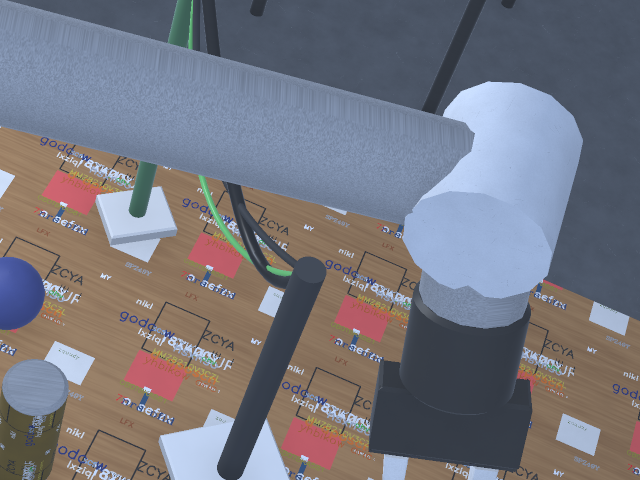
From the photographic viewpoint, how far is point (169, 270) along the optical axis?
148.5cm

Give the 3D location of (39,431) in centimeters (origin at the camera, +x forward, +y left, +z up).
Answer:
(122.8, 22.7, -15.5)

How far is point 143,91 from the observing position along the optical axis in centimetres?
74.0

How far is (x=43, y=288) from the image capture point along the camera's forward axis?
4.534ft

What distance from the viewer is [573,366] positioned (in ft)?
5.034

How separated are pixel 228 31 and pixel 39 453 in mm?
1674

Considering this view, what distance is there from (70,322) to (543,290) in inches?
19.54

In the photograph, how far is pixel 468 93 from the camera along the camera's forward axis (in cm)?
82.8

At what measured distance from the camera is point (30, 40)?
72.8 centimetres

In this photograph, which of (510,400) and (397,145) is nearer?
(397,145)

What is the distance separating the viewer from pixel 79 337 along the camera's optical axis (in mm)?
1413

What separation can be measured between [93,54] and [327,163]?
0.129 meters

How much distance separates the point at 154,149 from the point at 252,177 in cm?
5.2

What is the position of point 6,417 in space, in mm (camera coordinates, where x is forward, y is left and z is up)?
(1224, 253, -143)

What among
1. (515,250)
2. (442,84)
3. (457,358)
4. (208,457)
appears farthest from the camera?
(442,84)

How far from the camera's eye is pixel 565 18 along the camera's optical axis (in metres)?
3.089

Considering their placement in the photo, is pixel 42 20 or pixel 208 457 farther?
pixel 208 457
